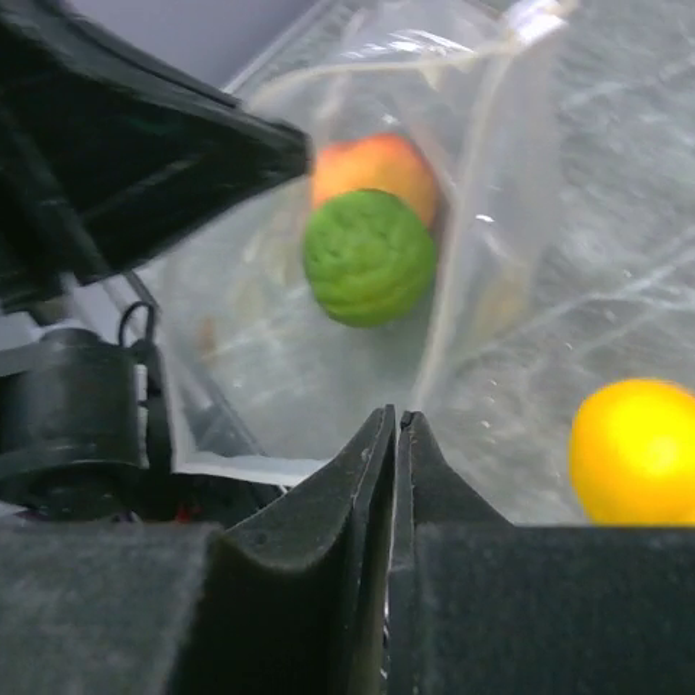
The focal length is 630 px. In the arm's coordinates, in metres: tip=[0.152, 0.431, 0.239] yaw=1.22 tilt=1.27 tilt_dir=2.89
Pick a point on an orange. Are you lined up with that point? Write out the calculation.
Orange: pixel (655, 456)
Spot straight below the gripper: (538, 522)
Error right in the picture ~ 0.061 m
Error up in the picture ~ 0.007 m
Picture right, in the arm's axes = (cos(yaw), sin(yaw)) = (cos(1.22), sin(1.22)) = (0.344, 0.939)
Picture up, in the arm's axes = (-sin(yaw), cos(yaw)) = (-0.939, 0.344)
Move = error right * picture right + error up * picture up = 0.061 * (0.344, 0.939) + 0.007 * (-0.939, 0.344) = (0.014, 0.060) m
New position = tip + move = (0.152, 0.431) + (0.014, 0.060) = (0.166, 0.491) m
Distance to move = sqrt(0.014**2 + 0.060**2) = 0.062 m
Lined up (within 0.02 m)? 0.062 >= 0.02, so no
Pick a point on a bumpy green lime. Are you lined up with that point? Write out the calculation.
Bumpy green lime: pixel (369, 246)
Spot straight below the gripper: (538, 522)
Error right in the picture ~ -0.062 m
Error up in the picture ~ 0.129 m
Picture right, in the arm's axes = (cos(yaw), sin(yaw)) = (cos(1.22), sin(1.22)) = (0.344, 0.939)
Picture up, in the arm's axes = (-sin(yaw), cos(yaw)) = (-0.939, 0.344)
Move = error right * picture right + error up * picture up = -0.062 * (0.344, 0.939) + 0.129 * (-0.939, 0.344) = (-0.142, -0.014) m
New position = tip + move = (0.152, 0.431) + (-0.142, -0.014) = (0.010, 0.417) m
Distance to move = sqrt((-0.142)**2 + (-0.014)**2) = 0.143 m
Lined up (within 0.02 m)? 0.143 >= 0.02, so no
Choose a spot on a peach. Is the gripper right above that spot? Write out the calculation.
Peach: pixel (377, 162)
Spot straight below the gripper: (538, 522)
Error right in the picture ~ -0.069 m
Error up in the picture ~ 0.200 m
Picture right, in the arm's axes = (cos(yaw), sin(yaw)) = (cos(1.22), sin(1.22)) = (0.344, 0.939)
Picture up, in the arm's axes = (-sin(yaw), cos(yaw)) = (-0.939, 0.344)
Move = error right * picture right + error up * picture up = -0.069 * (0.344, 0.939) + 0.200 * (-0.939, 0.344) = (-0.212, 0.004) m
New position = tip + move = (0.152, 0.431) + (-0.212, 0.004) = (-0.060, 0.435) m
Distance to move = sqrt((-0.212)**2 + 0.004**2) = 0.212 m
Lined up (within 0.02 m)? 0.212 >= 0.02, so no
